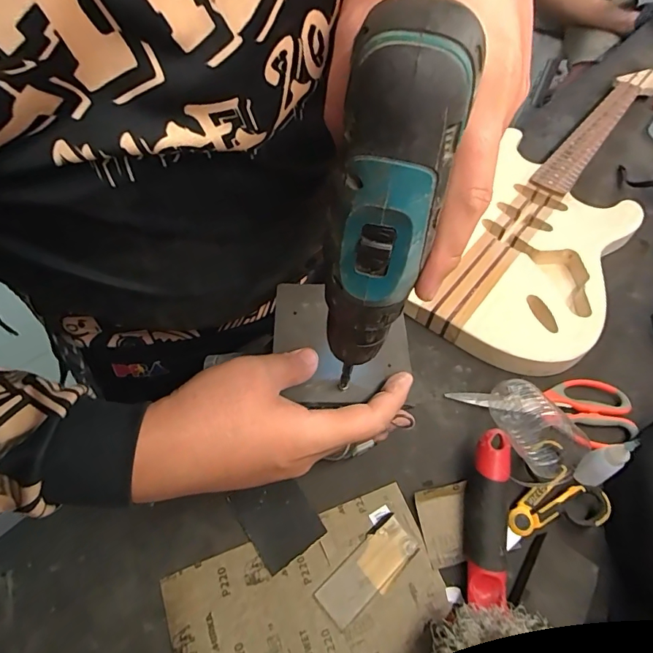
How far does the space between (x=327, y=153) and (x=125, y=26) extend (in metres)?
0.110

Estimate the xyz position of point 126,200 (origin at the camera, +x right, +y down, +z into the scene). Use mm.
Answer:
(-99, -63, 221)

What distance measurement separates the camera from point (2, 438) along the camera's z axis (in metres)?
0.221

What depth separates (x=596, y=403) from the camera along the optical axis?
0.499 meters

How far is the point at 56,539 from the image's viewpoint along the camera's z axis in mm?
397

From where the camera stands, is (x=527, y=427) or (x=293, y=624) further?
(x=527, y=427)

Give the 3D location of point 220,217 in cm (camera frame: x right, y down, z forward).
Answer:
(-6.0, -6.2, 25.1)

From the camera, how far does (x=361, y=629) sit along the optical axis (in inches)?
14.65

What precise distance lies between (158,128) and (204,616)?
1.217ft

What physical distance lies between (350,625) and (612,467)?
11.00 inches

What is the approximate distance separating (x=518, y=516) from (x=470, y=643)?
14.8 centimetres

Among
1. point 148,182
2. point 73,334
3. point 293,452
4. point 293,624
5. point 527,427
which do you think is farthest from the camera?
point 527,427

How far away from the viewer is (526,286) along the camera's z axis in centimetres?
56.8

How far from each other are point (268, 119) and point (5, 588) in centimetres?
43.2

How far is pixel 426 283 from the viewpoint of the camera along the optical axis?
0.212 metres

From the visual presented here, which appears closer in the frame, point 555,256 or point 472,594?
point 472,594

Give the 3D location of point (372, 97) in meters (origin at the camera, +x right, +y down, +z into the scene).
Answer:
(0.015, -0.076, 0.148)

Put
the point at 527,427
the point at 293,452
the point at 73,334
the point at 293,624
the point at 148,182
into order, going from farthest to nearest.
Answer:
the point at 527,427 → the point at 73,334 → the point at 293,624 → the point at 293,452 → the point at 148,182

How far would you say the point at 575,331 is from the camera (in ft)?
1.746

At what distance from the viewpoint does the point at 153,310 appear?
0.327 m

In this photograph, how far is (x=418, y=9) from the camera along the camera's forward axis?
13.8 cm
